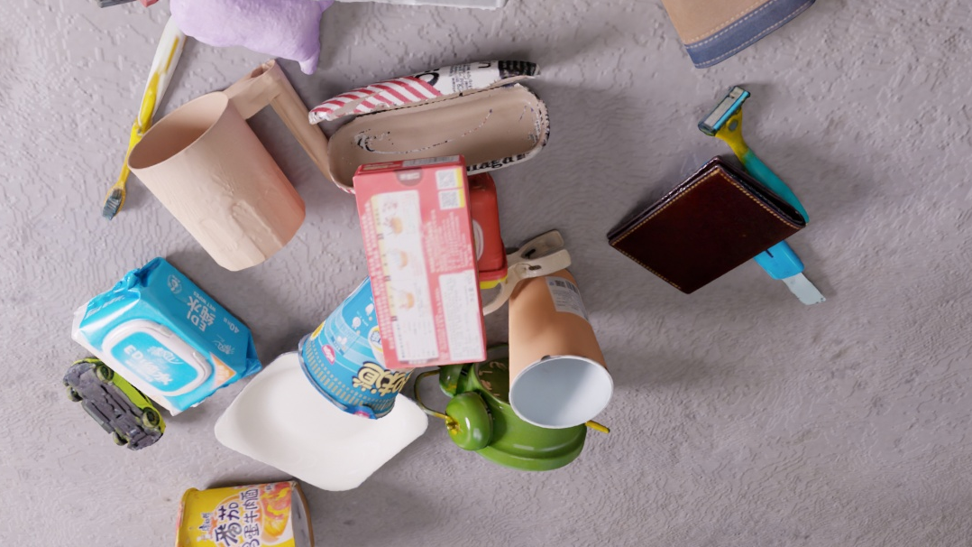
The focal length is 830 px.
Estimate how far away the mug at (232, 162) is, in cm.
59.9
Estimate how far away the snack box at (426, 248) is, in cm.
58.3
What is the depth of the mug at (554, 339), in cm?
66.5
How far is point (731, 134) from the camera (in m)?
0.62
